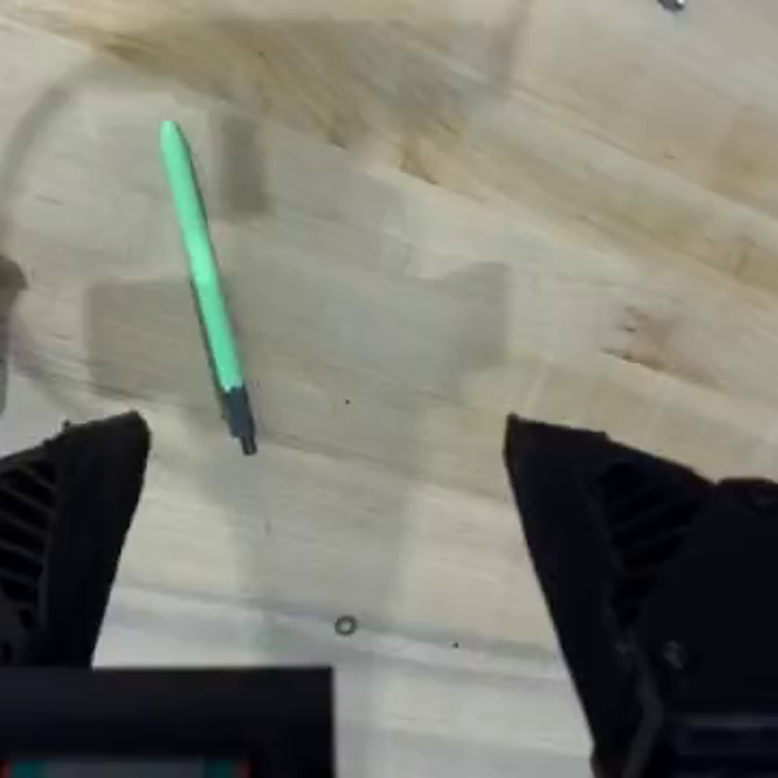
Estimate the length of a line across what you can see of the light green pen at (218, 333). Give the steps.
Actual size ≈ 14.8 cm
Edges: (168, 121), (247, 455)
Apparent size = sqrt((247 - 168)^2 + (455 - 121)^2) = 343 px
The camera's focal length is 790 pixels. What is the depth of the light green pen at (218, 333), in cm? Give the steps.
Depth = focal length * actual size / apparent size = 790 * 14.8 / 343 = 34.1 cm
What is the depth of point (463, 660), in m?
0.44
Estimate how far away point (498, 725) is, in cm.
45.7
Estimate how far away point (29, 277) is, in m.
0.33
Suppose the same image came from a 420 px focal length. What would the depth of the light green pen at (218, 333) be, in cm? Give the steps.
Depth = focal length * actual size / apparent size = 420 * 14.8 / 343 = 18.1 cm
